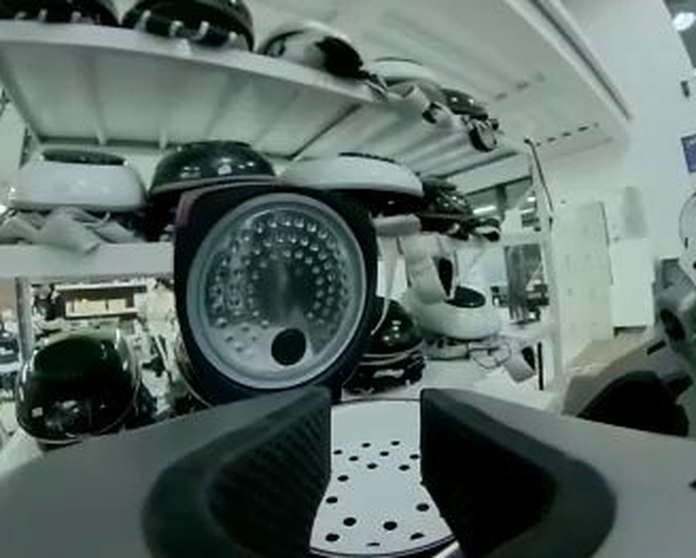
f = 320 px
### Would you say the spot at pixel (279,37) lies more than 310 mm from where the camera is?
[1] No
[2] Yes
[2] Yes

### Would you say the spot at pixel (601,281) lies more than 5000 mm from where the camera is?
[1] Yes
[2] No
[2] No

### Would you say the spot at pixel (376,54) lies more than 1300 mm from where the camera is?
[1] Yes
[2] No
[1] Yes

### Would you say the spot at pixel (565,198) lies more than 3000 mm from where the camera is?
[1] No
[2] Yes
[2] Yes

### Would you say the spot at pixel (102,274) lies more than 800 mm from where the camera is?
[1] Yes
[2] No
[2] No

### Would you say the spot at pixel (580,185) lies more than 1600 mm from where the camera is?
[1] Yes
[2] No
[1] Yes

